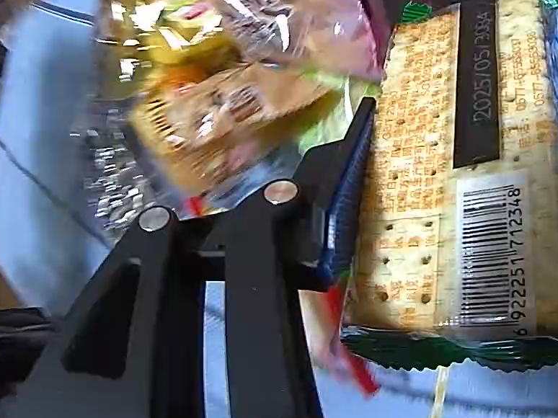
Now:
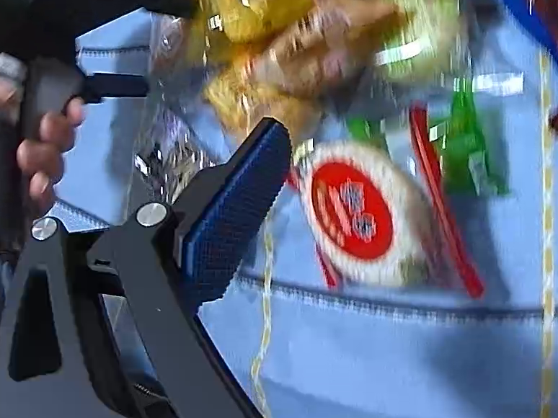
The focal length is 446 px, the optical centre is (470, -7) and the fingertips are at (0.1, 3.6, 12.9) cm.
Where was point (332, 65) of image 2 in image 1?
[239, 159]
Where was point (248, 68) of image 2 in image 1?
[169, 105]
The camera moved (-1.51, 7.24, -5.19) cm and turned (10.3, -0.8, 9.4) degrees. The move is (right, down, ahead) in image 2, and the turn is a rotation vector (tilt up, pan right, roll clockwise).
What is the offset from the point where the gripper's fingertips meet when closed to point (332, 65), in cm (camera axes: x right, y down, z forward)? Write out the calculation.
Match in image 1: (239, 159)
Lens distortion: too large to triangulate
Depth ≈ 19.2 cm
Right of the camera ≈ -6.2 cm
Down from the camera ≈ 3.2 cm
From the fingertips = (right, down, depth) − fingertips = (-6.2, 3.2, 19.2) − (0.1, 3.6, 12.9) = (-6.3, -0.4, 6.3) cm
Between the fingers? no
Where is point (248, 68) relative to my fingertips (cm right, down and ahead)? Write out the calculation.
Match in image 1: (169, 105)
Lens distortion: too large to triangulate
Depth ≈ 22.5 cm
Right of the camera ≈ -12.4 cm
Down from the camera ≈ 4.2 cm
From the fingertips = (right, down, depth) − fingertips = (-12.4, 4.2, 22.5) − (0.1, 3.6, 12.9) = (-12.5, 0.6, 9.6) cm
Between the fingers? no
